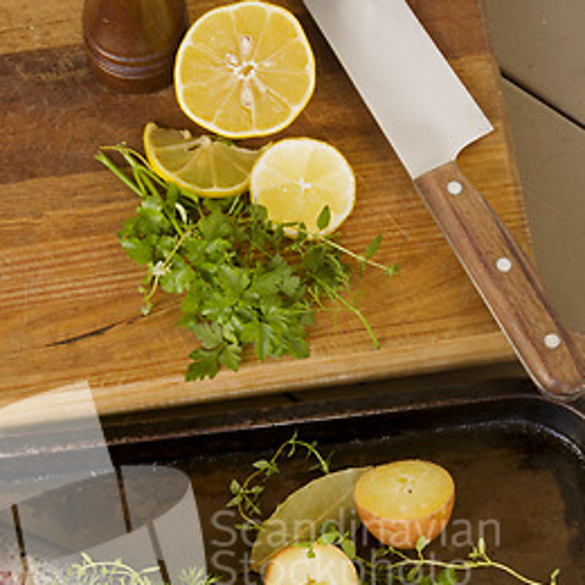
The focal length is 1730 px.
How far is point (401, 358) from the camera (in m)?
0.765
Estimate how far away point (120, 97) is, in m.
0.768
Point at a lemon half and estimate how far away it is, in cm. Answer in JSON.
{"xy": [244, 70], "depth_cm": 74.8}
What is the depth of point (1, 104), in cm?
76.6
